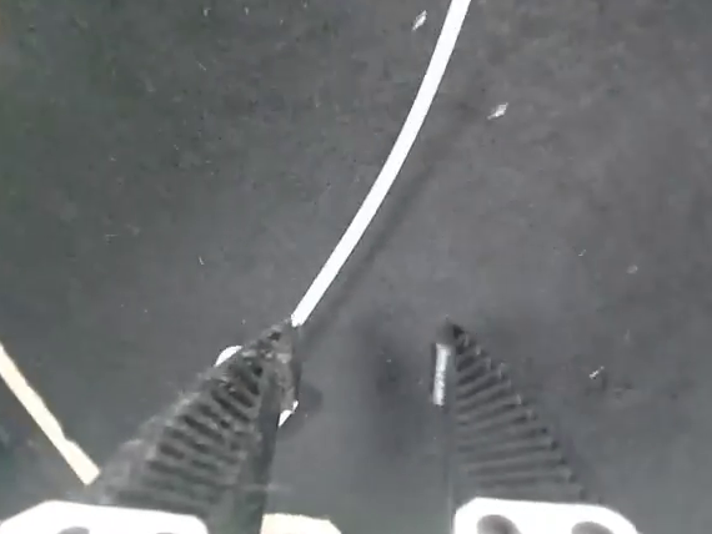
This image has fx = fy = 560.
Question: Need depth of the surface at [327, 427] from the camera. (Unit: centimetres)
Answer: About 18.2 centimetres.

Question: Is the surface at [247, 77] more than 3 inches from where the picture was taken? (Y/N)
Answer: Y.

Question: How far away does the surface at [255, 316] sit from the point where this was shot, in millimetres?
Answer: About 172 millimetres from the camera.

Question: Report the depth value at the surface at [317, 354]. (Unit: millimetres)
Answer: The surface at [317, 354] sits about 174 millimetres away.

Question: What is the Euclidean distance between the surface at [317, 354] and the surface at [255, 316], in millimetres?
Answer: 23 millimetres or so.

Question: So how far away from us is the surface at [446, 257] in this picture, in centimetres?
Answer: 16.5 centimetres, roughly.

